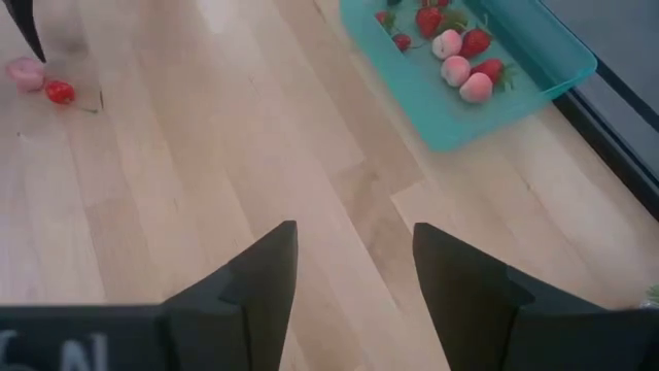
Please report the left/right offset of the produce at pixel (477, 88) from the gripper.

155 mm to the right

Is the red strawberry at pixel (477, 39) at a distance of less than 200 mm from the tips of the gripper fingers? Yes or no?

no

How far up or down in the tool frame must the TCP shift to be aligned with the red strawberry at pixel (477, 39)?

79 mm up

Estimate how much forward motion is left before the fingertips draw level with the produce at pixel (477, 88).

292 mm

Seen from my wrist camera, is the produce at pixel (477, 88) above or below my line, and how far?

26 mm up

